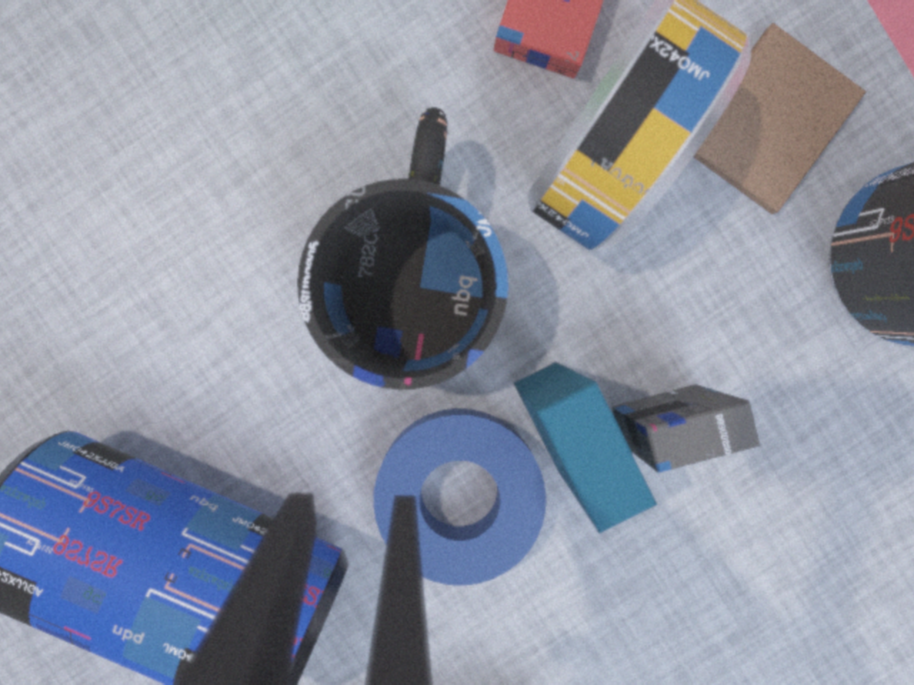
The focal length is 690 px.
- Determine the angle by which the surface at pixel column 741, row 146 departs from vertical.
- about 90°
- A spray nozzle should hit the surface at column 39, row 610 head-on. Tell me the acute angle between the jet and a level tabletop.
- about 66°
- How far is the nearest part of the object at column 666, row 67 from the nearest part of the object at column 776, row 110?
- about 0.7 centimetres
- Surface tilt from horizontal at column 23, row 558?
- about 4°
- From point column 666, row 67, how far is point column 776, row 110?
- about 10.3 centimetres
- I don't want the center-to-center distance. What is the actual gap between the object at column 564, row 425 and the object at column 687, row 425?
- about 0.9 centimetres
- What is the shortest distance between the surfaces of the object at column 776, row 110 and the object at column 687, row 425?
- about 7.6 centimetres
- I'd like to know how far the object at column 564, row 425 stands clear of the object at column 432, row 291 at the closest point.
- about 2.2 centimetres
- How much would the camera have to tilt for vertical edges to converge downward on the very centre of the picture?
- about 3°
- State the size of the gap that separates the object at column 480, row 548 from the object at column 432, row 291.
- about 1.7 centimetres
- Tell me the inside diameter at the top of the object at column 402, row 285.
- about 6.2 centimetres
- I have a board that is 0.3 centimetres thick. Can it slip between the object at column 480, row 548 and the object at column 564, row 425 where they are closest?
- yep
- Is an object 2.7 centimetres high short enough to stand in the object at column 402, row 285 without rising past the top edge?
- yep
